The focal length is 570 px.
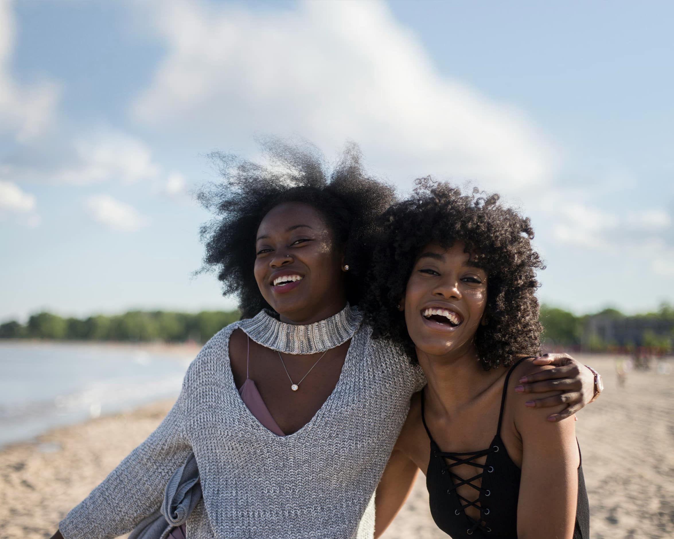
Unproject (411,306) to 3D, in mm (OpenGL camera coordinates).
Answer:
(342, -171, -2631)

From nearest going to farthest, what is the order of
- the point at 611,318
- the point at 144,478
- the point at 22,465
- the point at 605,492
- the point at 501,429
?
the point at 501,429
the point at 144,478
the point at 605,492
the point at 22,465
the point at 611,318

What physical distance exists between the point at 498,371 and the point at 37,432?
624 inches

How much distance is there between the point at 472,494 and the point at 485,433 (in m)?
0.28

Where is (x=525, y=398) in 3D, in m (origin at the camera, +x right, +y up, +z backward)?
(0.79, -0.54, -2.40)

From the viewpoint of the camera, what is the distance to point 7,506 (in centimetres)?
786

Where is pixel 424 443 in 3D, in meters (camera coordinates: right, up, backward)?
(0.44, -0.87, -2.89)

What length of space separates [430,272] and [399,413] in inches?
31.6

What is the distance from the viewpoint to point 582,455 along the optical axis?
10352 millimetres

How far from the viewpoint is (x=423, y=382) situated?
3.02 metres

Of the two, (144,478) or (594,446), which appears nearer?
(144,478)

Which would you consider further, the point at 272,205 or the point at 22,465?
the point at 22,465

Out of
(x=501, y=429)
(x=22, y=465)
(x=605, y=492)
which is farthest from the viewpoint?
(x=22, y=465)

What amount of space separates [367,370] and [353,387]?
0.11 m

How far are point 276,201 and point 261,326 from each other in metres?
0.74

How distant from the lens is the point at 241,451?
9.38 ft

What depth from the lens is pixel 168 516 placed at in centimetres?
290

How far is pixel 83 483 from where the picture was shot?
9195 mm

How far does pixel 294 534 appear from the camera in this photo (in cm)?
271

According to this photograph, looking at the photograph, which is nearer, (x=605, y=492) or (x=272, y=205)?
(x=272, y=205)

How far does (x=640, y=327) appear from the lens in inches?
3086

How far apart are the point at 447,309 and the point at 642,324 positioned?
86.1m

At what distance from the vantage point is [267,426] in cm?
287
